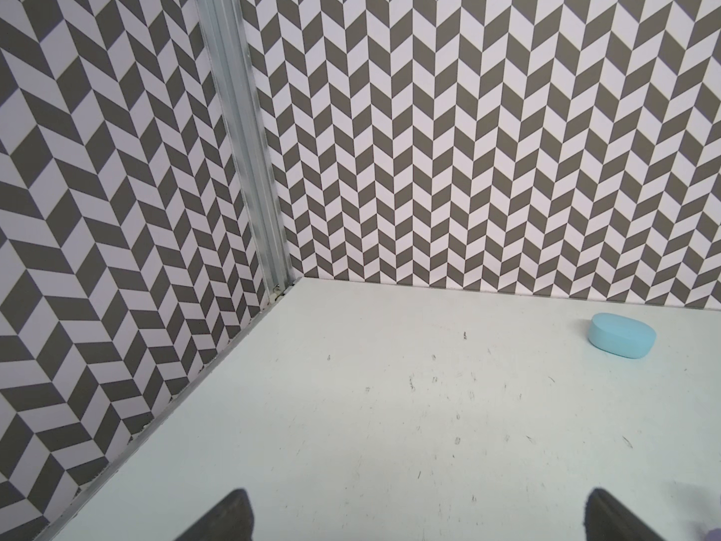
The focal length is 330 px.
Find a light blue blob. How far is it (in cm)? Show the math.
Pixel: (622, 335)
Edges: (615, 354), (626, 318)
Size in the image = sqrt((626 - 615)^2 + (354 - 318)^2) = 38 px
Physical size ≈ 3.7 cm
Depth = focal length * physical size / size in the image = 330 * 3.7 / 38 = 32.1 cm
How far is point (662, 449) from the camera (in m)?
0.257
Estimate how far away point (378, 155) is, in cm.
42.6
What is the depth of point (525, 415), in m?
0.285
